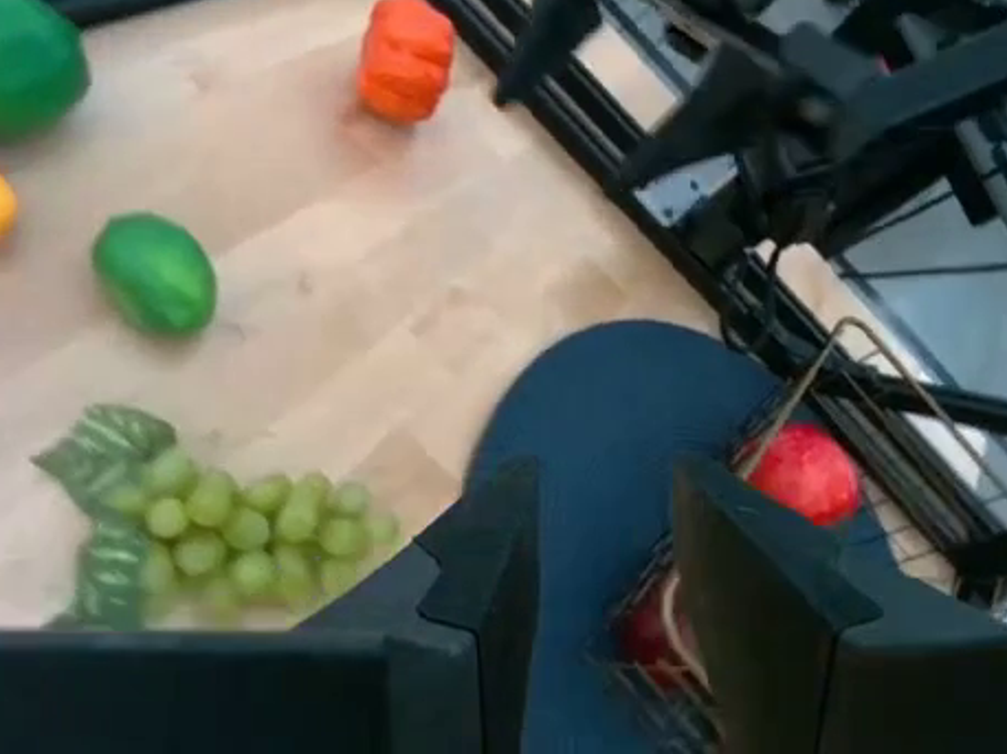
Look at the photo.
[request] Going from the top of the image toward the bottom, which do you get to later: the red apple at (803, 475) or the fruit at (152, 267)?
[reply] The red apple
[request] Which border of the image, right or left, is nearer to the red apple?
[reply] Right
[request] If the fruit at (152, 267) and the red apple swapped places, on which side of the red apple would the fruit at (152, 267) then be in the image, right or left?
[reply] Right
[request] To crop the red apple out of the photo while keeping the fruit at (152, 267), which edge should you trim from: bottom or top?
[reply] Bottom
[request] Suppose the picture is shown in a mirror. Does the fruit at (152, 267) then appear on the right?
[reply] Yes
